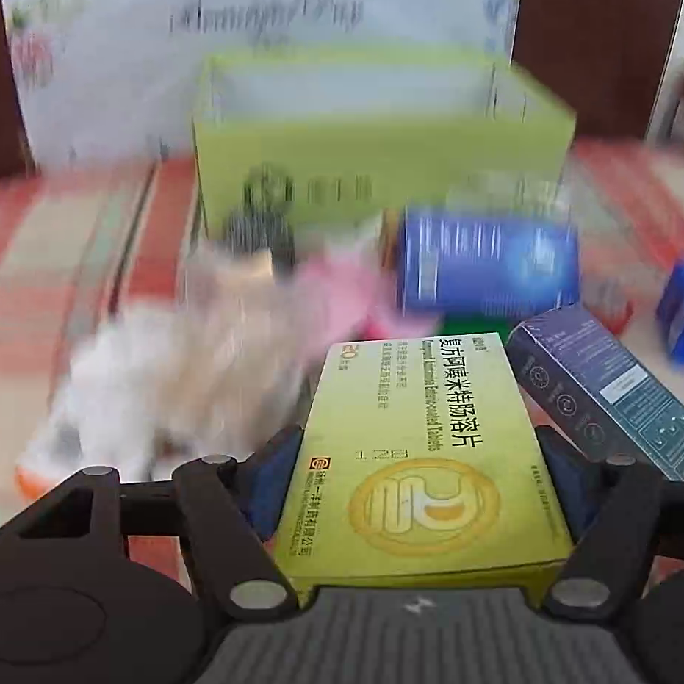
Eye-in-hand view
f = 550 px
To pick up the blue carton at (x=513, y=267), how wide is it across? [cm]
Answer:
5.8 cm.
Report the point-to-point distance between the green box at (x=321, y=135) and the blue carton at (x=513, y=267). [cm]
Answer:
15.3 cm.
please estimate depth for the blue carton at (x=513, y=267)
[cm]
Answer:
31.1 cm.
